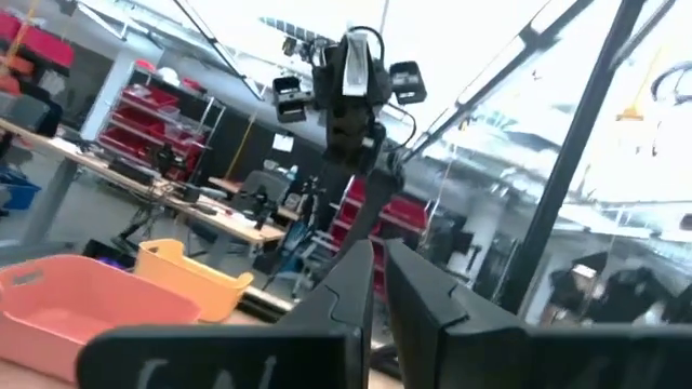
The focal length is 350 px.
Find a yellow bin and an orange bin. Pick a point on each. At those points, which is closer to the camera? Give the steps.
Yellow bin: at (167, 268), depth ≈ 61.8 cm
Orange bin: at (70, 297), depth ≈ 47.5 cm
Depths: 47.5 < 61.8
Answer: orange bin
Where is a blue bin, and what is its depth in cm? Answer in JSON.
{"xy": [23, 189], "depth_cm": 282.9}
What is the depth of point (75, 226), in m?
2.834
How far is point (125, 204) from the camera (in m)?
3.899
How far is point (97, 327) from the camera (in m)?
0.471
